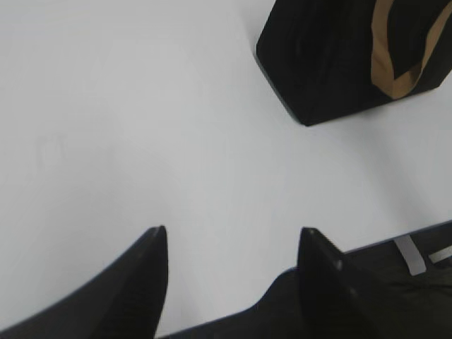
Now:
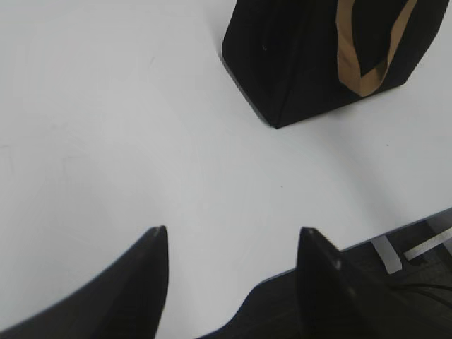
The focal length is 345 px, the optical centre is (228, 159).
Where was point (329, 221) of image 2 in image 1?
[355, 219]
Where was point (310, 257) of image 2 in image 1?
on the gripper
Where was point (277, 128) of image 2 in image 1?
[307, 126]
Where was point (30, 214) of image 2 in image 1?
[77, 195]
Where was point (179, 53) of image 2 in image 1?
[215, 50]
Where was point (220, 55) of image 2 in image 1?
[254, 54]
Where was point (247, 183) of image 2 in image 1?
[276, 178]
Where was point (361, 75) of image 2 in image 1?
[395, 78]
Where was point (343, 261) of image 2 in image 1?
on the gripper
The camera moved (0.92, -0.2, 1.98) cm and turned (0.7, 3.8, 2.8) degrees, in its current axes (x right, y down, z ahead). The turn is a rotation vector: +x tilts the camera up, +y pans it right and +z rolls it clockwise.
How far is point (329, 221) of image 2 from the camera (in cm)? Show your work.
In image 1: (355, 219)
Lens distortion: small
With the camera's turn undone = (355, 219) rotated by (-0.7, -3.8, -2.8) degrees = (333, 216)
Shift in y = 216 - 221 = -5 px, too small to triangulate
Estimated depth ≈ 36.8 cm
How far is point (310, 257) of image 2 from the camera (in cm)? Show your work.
In image 1: it moves with the camera, so can't triangulate
Estimated depth ≈ 10.3 cm
